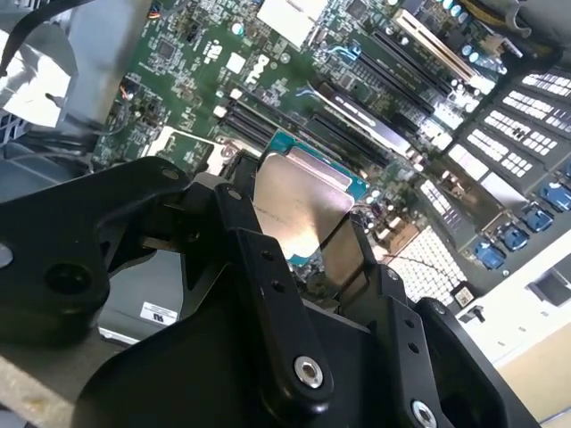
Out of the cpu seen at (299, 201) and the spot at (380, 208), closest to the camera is the cpu seen at (299, 201).
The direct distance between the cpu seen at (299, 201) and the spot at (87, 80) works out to 274 mm.
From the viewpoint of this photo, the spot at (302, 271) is 419 mm away.
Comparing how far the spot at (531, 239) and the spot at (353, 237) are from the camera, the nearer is the spot at (353, 237).
